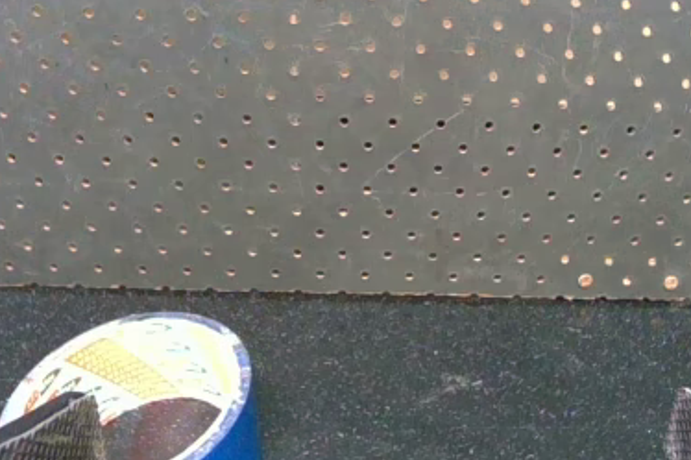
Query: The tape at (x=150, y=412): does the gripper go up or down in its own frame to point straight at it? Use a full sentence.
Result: In the gripper's own frame, the vertical direction toward the tape at (x=150, y=412) is down.
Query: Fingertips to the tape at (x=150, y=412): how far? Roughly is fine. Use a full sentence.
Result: The separation between the fingertips and the tape at (x=150, y=412) measures 0.22 metres.
